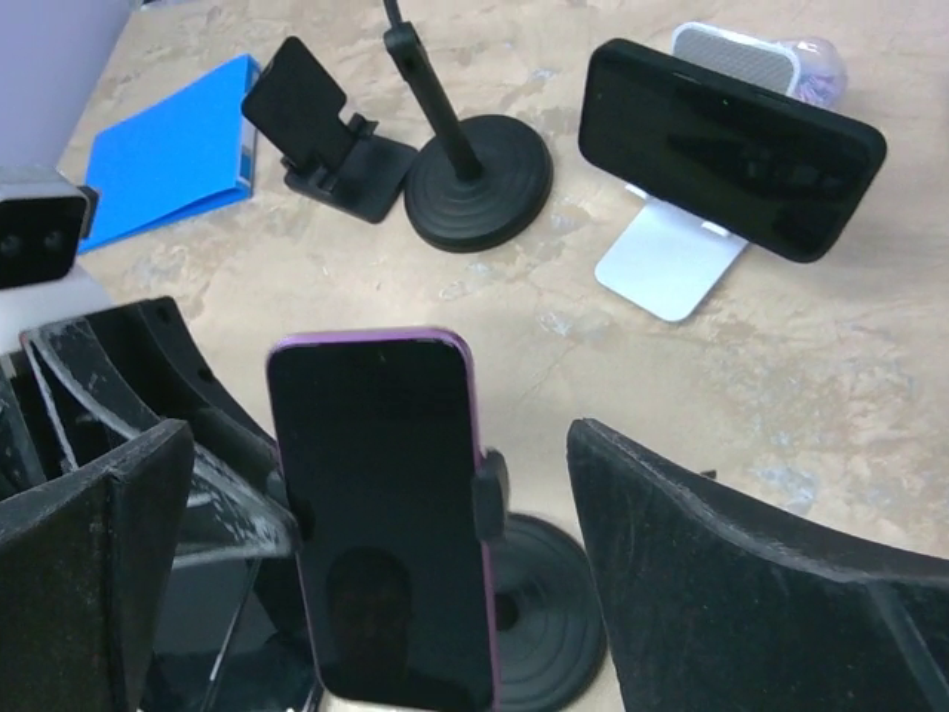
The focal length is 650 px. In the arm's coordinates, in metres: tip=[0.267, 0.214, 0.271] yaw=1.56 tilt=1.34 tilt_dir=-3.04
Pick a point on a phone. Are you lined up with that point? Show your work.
Phone: at (761, 162)
Where the gripper would land if it went straight down: (472, 491)
Error right in the picture ≈ 0.121 m
Error up in the picture ≈ 0.169 m
Picture right, in the arm's axes = (cos(yaw), sin(yaw)) = (cos(1.56), sin(1.56)) = (0.011, 1.000)
Picture up, in the arm's axes = (-sin(yaw), cos(yaw)) = (-1.000, 0.011)
Move = error right · picture right + error up · picture up = 0.121 · (0.011, 1.000) + 0.169 · (-1.000, 0.011) = (-0.168, 0.123) m
Goal = tip + move = (0.267, 0.214) + (-0.168, 0.123) = (0.099, 0.337) m
Length of the move = √((-0.168)² + 0.123²) = 0.208 m
Lined up (within 0.02 m)? 0.208 ≥ 0.02, so no
